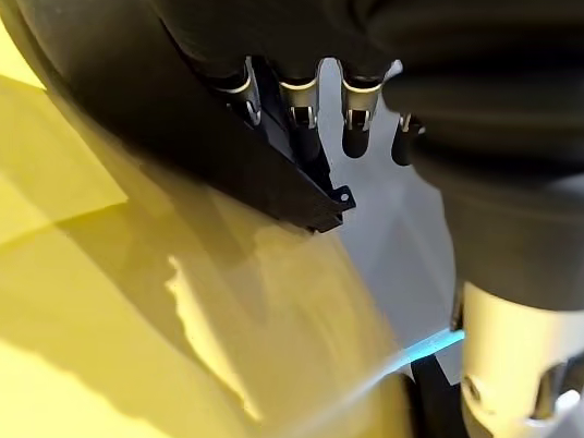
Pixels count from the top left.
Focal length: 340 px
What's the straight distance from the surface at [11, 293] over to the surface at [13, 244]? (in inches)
0.5
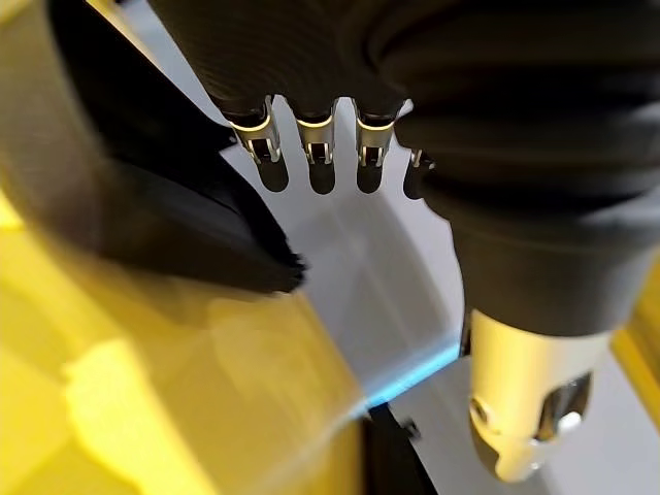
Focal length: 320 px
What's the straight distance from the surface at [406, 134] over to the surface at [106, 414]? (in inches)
5.1
